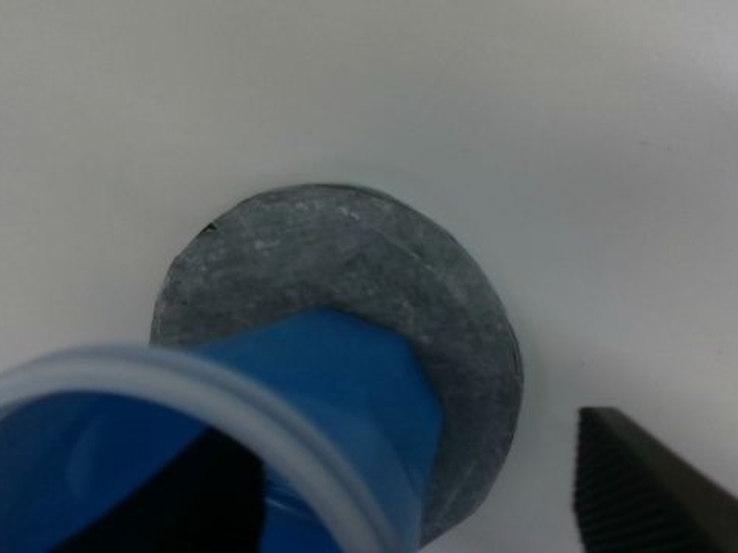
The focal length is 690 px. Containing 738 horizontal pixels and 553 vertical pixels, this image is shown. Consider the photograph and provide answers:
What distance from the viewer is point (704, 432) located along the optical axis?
0.471 ft

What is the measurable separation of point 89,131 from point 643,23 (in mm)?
123

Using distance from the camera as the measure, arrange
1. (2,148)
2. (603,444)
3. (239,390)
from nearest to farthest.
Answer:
(603,444) → (239,390) → (2,148)

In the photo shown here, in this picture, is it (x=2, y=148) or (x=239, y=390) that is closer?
(x=239, y=390)

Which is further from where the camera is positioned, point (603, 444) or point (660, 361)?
point (660, 361)

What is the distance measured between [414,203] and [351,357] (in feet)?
0.119

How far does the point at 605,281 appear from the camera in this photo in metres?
0.142

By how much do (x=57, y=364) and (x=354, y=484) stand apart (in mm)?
96

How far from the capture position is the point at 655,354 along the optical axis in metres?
0.143

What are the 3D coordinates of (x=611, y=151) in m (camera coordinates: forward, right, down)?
(0.136, 0.048, -0.025)

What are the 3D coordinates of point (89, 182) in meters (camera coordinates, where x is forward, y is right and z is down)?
(0.169, -0.066, -0.022)

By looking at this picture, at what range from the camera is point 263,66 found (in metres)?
0.151

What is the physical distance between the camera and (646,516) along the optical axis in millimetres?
88

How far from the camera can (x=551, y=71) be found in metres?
0.136

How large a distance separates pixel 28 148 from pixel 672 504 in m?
0.159

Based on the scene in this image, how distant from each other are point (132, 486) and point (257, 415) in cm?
5.9

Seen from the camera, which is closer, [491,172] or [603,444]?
[603,444]

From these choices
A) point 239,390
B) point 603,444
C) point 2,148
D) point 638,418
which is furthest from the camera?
point 2,148

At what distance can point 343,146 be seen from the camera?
0.493ft

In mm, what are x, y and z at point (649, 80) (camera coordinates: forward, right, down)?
(132, 54, -37)

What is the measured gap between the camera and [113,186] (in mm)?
167

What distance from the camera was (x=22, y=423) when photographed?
6.21 inches

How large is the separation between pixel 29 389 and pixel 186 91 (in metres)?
0.083
